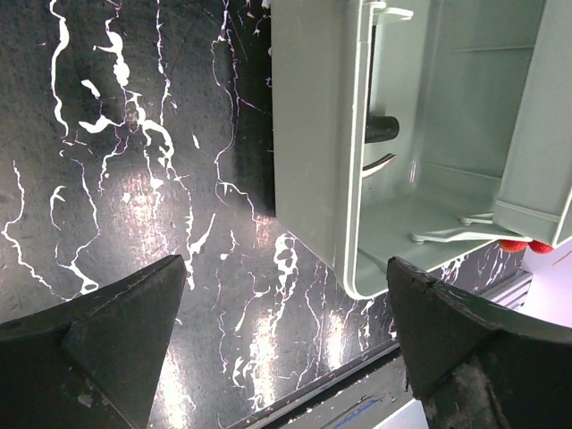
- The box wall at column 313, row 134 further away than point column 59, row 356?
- yes
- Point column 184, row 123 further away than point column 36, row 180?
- yes
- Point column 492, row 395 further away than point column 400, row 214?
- no
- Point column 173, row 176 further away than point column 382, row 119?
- no
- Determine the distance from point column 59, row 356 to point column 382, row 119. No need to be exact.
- about 29 cm
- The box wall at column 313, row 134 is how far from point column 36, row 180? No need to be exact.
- about 16 cm
